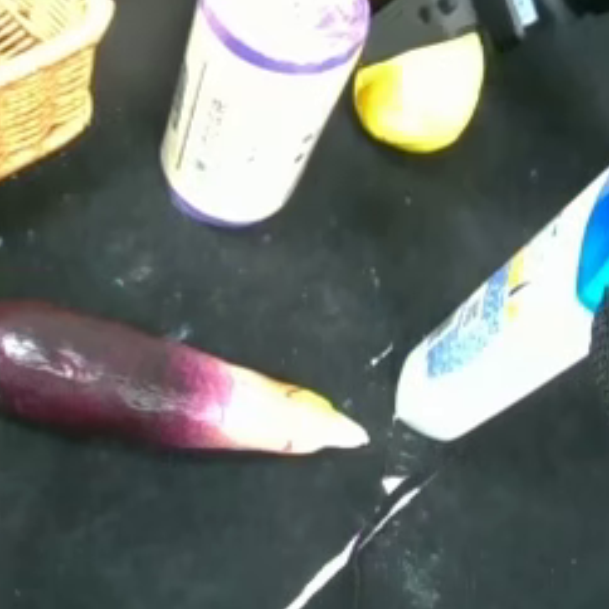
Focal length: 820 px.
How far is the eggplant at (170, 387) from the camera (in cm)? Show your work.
Physical size ≈ 3.9 cm
Endpoints: (155, 443), (182, 346)
Size in the image = √((182 − 155)² + (443 − 346)²) = 101 px
Depth = focal length × physical size / size in the image = 820 × 3.9 / 101 = 31.7 cm
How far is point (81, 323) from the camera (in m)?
0.313
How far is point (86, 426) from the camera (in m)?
0.314
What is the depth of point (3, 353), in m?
0.301
